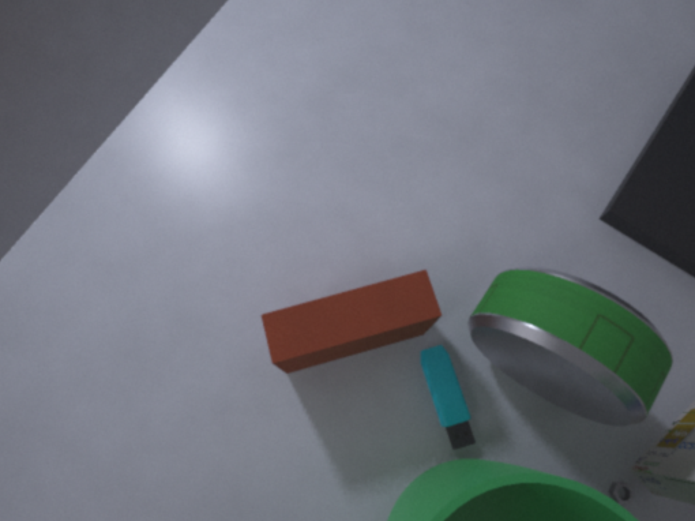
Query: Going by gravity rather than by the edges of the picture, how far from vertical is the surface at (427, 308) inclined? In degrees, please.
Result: 90
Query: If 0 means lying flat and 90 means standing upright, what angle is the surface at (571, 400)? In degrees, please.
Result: 90
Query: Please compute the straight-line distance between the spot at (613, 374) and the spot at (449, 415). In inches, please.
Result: 3.5
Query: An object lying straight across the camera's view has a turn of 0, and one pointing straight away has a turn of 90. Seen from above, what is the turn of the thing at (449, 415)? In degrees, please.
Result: 74
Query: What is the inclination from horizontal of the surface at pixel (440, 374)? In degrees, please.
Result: 0
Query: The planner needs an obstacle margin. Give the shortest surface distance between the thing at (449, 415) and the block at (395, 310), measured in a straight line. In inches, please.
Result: 0.3
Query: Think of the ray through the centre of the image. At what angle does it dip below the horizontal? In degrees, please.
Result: 72
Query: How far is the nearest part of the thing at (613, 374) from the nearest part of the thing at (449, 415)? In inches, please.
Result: 0.6
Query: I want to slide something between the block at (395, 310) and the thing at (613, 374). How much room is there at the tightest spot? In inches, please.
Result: 0.7
